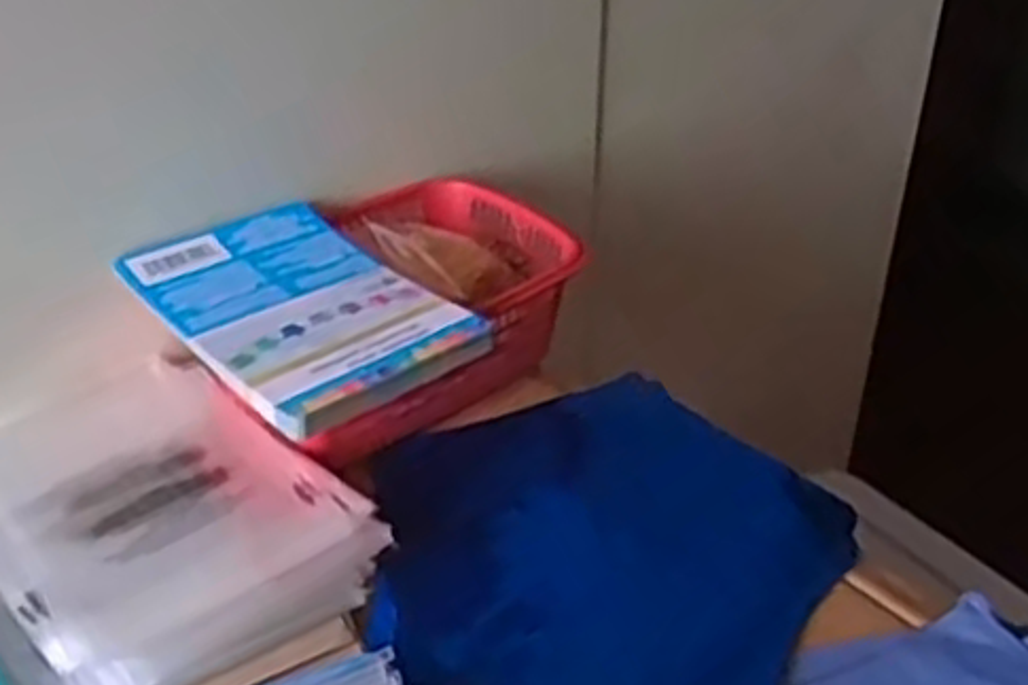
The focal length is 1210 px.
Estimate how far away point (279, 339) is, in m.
0.602
